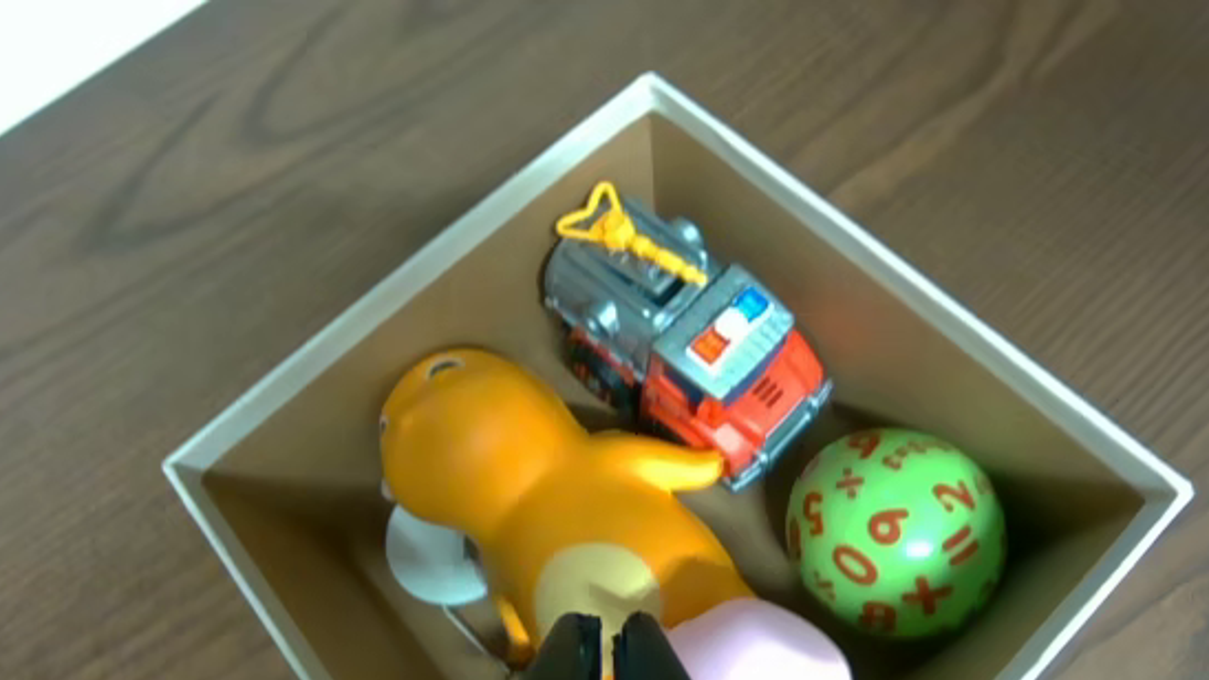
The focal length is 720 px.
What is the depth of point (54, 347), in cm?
34.3
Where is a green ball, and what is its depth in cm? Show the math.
Pixel: (894, 526)
Opposite edges: (896, 429), (896, 634)
Size in the image = 634 - 429 = 205 px
Real size: about 6.3 cm
Distance from the camera = focal length * real size / size in the image = 720 * 6.3 / 205 = 22.1 cm
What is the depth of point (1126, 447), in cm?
17.2
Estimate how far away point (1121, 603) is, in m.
0.25
